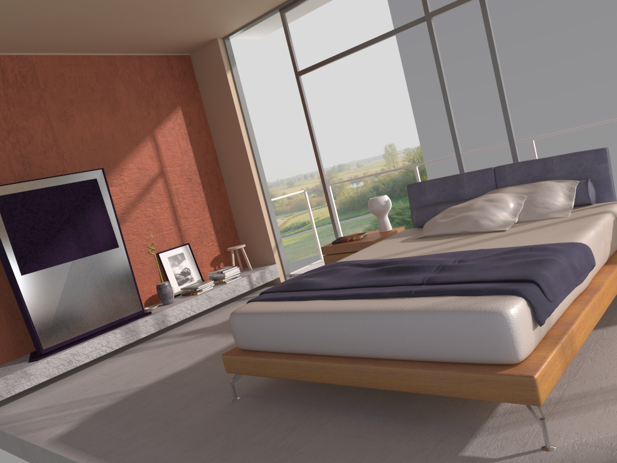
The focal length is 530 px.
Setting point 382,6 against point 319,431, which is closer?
point 319,431

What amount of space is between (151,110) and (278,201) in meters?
17.3

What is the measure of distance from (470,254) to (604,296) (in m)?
0.71

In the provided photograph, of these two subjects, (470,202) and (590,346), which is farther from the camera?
(470,202)

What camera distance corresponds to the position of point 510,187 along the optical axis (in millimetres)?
4143

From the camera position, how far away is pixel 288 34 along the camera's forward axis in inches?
236

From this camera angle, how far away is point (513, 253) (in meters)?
2.83

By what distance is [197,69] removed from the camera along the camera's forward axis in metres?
6.91

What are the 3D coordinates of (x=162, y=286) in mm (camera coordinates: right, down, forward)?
(-1591, 594, 5819)

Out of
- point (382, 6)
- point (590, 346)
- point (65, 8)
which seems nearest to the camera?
point (590, 346)

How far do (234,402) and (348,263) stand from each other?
1.19 meters

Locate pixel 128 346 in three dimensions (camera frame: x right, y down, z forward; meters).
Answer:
(-1.88, 1.20, 5.59)

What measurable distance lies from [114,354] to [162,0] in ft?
11.4

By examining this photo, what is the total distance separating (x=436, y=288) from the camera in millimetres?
2567

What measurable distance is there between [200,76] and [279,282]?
9.35 feet

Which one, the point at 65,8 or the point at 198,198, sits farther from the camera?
the point at 198,198

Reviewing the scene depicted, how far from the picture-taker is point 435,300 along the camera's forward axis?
2.47 meters

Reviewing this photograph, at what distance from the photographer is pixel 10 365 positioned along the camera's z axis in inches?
190

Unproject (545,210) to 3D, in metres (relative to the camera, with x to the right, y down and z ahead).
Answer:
(1.66, -0.15, 3.75)

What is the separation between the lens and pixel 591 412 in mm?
2276

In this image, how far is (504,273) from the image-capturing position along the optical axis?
2.52 metres

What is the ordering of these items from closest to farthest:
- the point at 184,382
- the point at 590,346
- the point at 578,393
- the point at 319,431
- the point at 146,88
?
the point at 578,393 → the point at 319,431 → the point at 590,346 → the point at 184,382 → the point at 146,88

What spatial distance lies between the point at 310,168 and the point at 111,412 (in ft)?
67.5
